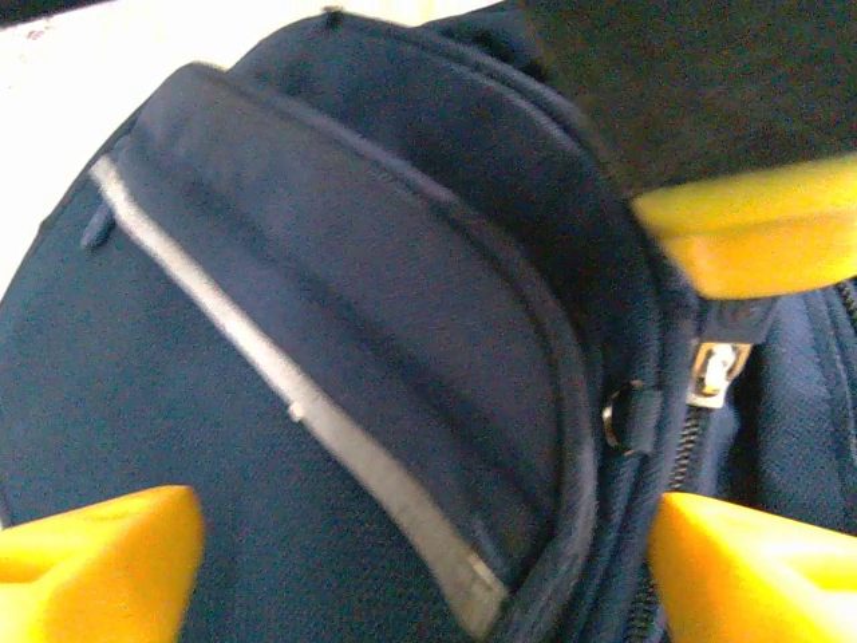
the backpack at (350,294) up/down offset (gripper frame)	25 millimeters up.
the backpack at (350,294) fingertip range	53 millimeters.
